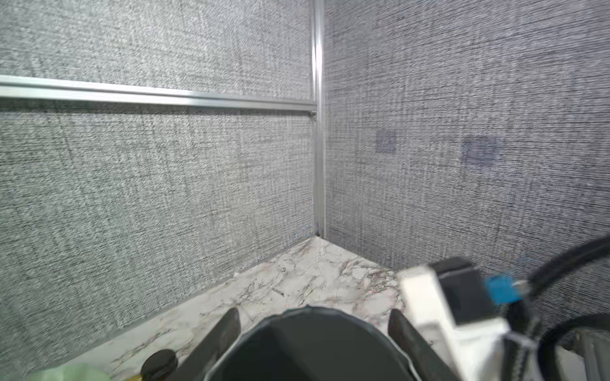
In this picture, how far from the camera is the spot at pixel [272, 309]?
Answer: about 20.3 inches
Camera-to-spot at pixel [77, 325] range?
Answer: about 18.4 inches
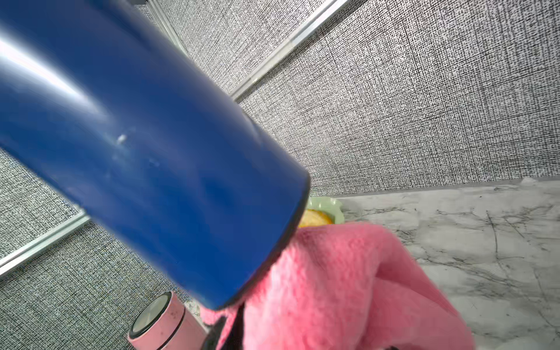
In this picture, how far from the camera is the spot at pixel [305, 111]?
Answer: about 25.3 inches
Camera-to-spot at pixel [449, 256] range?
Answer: about 13.6 inches
